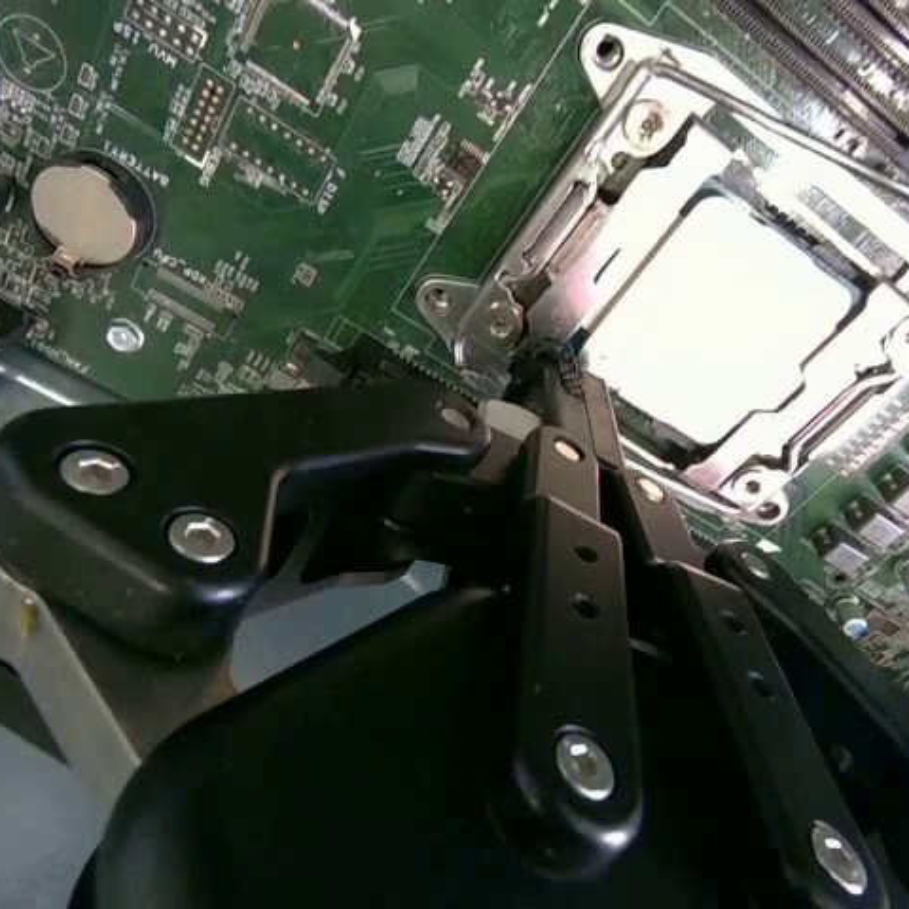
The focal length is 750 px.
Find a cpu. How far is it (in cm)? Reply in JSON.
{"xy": [733, 313], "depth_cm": 14.8}
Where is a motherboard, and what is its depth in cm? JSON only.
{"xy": [319, 114], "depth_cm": 13.9}
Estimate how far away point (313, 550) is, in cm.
10.4
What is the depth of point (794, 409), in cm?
16.2
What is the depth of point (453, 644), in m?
0.082
